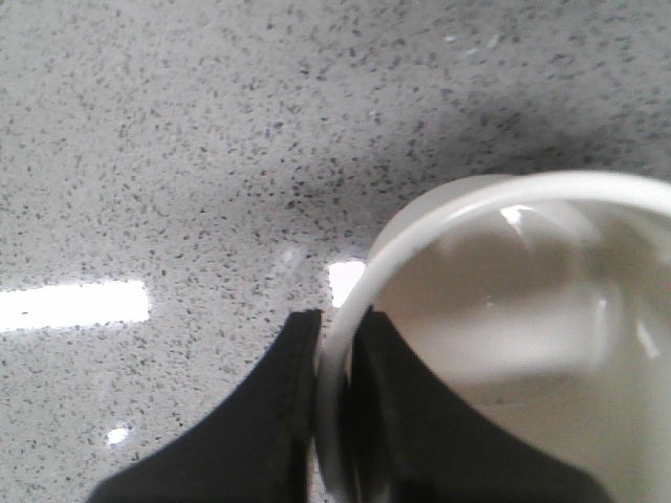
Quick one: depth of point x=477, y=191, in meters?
~0.094m
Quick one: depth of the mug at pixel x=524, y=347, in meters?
~0.175m
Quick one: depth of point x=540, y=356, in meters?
~0.173m
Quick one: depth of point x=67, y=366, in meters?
~0.230m
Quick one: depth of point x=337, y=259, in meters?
~0.193m
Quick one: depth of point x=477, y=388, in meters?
~0.180m
